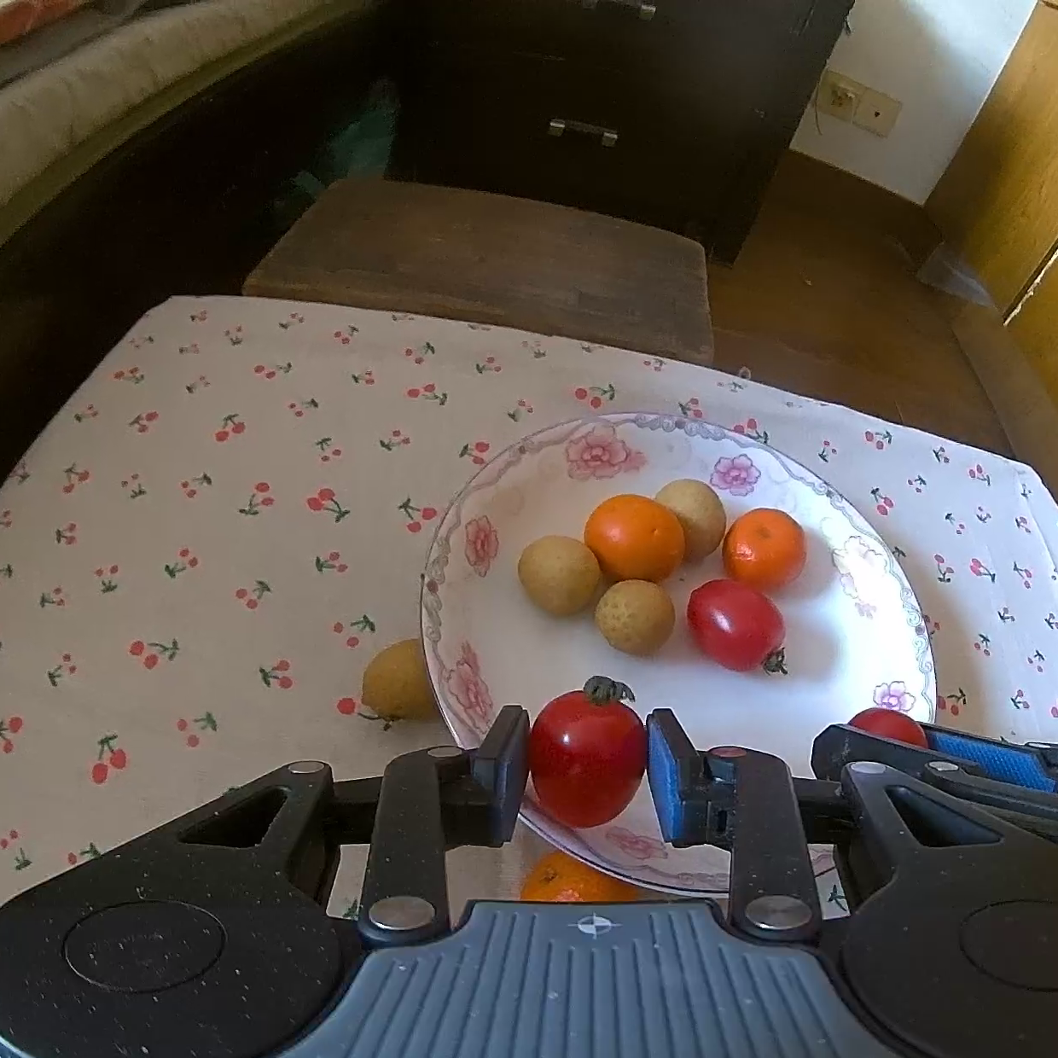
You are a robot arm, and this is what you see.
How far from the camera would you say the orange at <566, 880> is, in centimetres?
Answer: About 15.6 cm from the camera.
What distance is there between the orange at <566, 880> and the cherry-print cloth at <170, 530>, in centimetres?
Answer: My estimate is 19.3 cm.
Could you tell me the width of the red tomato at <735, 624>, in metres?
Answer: I'd say 0.036 m.
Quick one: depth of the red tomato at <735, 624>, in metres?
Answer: I'd estimate 0.213 m.
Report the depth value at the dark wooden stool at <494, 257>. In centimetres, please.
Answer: 34.8 cm.
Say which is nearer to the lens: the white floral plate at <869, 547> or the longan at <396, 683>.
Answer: The longan, by the look of it.
